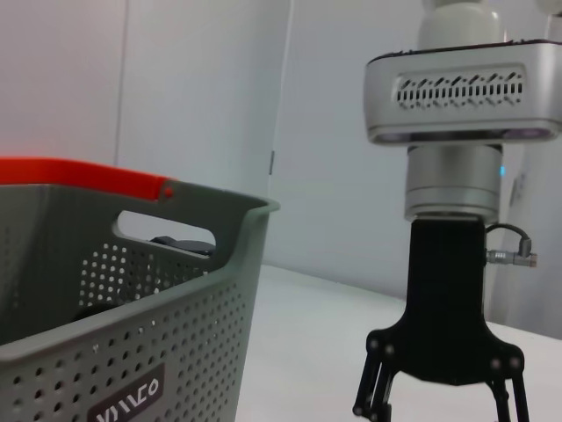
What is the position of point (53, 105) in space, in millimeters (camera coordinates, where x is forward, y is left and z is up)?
(503, 207, 102)

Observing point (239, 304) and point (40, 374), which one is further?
point (239, 304)

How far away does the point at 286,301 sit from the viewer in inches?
30.12

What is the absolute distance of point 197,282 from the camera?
0.308 meters

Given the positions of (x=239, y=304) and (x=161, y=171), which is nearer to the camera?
(x=239, y=304)

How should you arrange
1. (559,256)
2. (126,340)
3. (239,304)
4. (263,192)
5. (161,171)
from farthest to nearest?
(263,192)
(559,256)
(161,171)
(239,304)
(126,340)

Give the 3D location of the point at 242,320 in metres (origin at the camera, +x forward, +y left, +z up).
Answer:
(0.390, 0.024, -0.077)

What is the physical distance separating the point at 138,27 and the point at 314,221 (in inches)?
17.33

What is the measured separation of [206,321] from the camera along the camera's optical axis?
33.5cm

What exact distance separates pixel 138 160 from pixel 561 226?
0.591 metres

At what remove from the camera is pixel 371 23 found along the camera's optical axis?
82.3 centimetres

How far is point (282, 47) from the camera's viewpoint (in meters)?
0.875

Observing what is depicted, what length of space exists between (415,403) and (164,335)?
322 millimetres

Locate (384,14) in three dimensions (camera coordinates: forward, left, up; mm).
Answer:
(813, -164, 302)

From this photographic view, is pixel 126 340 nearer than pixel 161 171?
Yes

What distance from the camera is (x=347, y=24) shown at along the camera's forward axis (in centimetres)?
83.6

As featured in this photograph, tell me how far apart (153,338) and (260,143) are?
0.615m

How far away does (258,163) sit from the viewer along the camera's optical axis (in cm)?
87.6

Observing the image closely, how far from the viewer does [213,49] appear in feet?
2.337

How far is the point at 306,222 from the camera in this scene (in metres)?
0.907

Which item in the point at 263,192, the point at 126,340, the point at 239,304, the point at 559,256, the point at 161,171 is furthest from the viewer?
the point at 263,192

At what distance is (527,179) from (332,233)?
30.2 cm

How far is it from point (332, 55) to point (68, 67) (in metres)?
0.459
